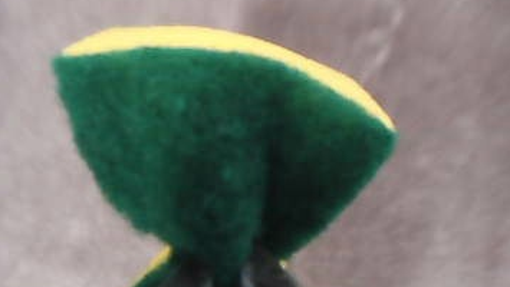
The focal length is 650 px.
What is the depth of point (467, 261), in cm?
19.3
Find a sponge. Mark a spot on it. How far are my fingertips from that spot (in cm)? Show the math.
Where the fingertips would meet: pixel (226, 262), depth ≈ 13.4 cm
Sponge: pixel (223, 139), depth ≈ 13.3 cm
Ahead = object depth - fingertip depth = 13.3 - 13.4 = -0.1 cm
Right of the fingertips ≈ -0.1 cm
Down from the fingertips ≈ -2.5 cm
Straight-line distance = √(ahead² + right² + down²) = √((-0.1)² + (-0.1)² + (-2.5)²) = 2.5 cm
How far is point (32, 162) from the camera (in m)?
0.208
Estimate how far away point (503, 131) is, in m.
0.195
